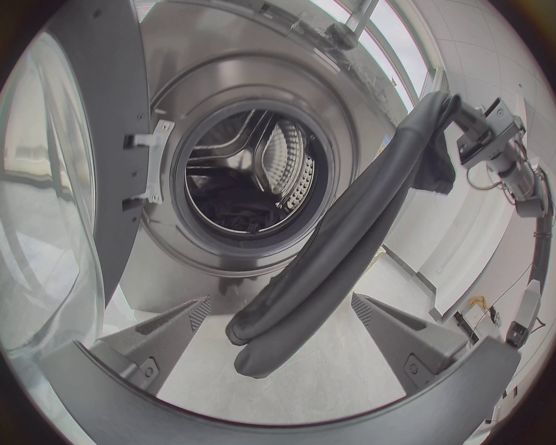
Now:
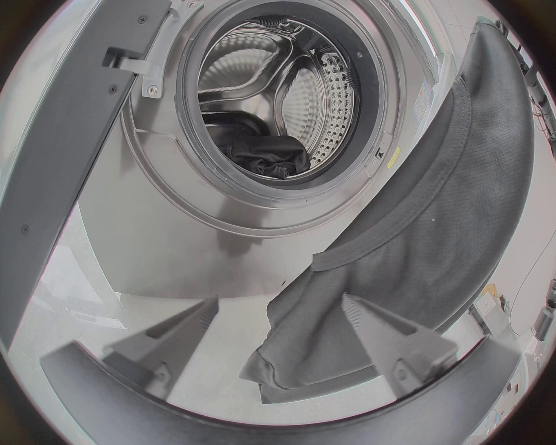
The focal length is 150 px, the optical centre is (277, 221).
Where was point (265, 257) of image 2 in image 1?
[244, 288]
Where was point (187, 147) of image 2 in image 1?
[185, 231]
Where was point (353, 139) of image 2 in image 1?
[311, 199]
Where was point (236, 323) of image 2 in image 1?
[223, 334]
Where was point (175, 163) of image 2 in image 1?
[178, 239]
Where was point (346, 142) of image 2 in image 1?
[307, 200]
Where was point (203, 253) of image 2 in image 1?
[199, 287]
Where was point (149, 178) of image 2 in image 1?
[162, 248]
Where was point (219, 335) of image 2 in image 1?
[211, 342]
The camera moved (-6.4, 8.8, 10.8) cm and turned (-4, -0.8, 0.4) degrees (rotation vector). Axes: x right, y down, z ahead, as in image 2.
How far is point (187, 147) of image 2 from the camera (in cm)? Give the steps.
In image 1: (185, 231)
Lens distortion: too large to triangulate
Estimated depth ≈ 14.8 cm
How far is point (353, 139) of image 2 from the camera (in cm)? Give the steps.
In image 1: (311, 199)
Lens distortion: too large to triangulate
Estimated depth ≈ 26.0 cm
